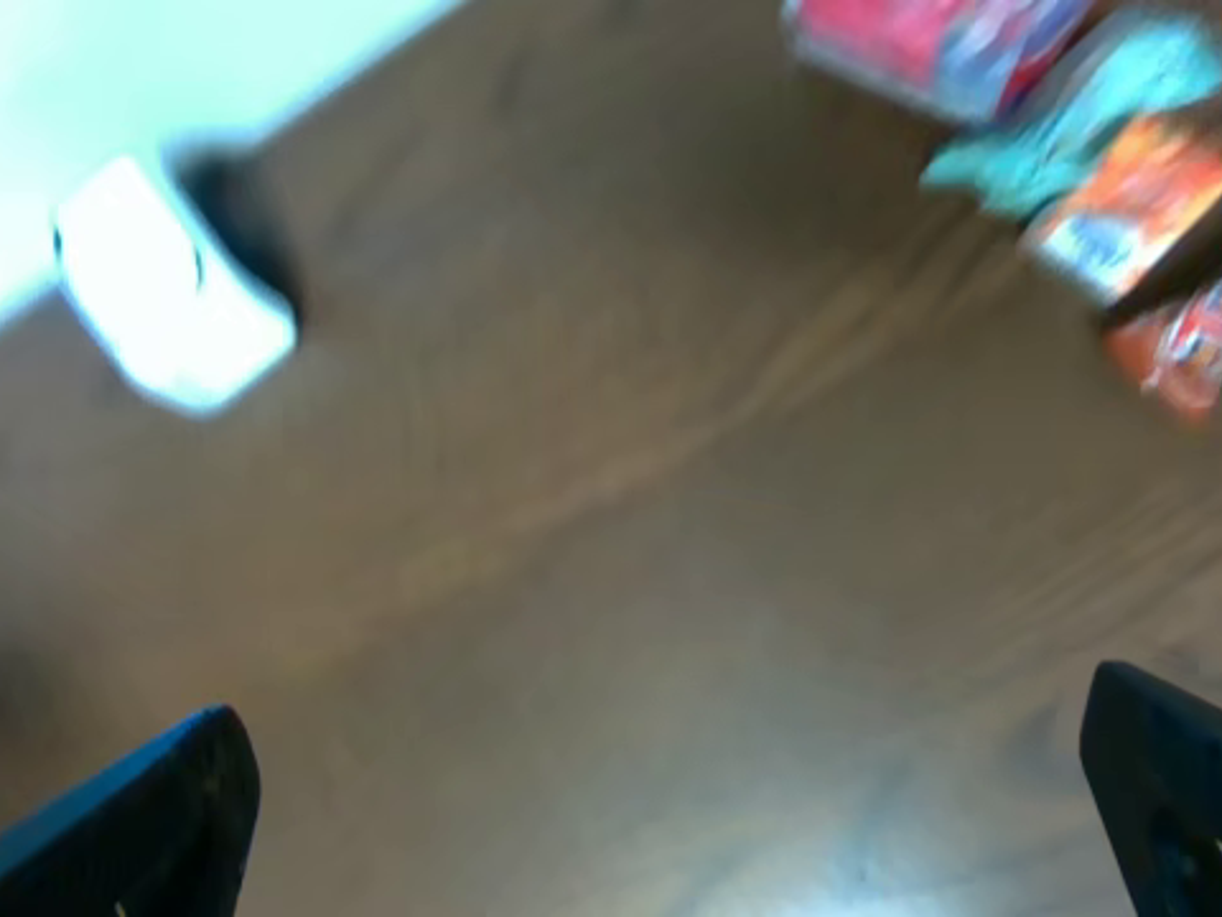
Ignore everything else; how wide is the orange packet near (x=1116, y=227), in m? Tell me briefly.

Side to side, the width of the orange packet near (x=1116, y=227) is about 0.048 meters.

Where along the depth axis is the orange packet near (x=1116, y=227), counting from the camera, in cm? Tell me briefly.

The distance between the lens and the orange packet near (x=1116, y=227) is 36.7 centimeters.

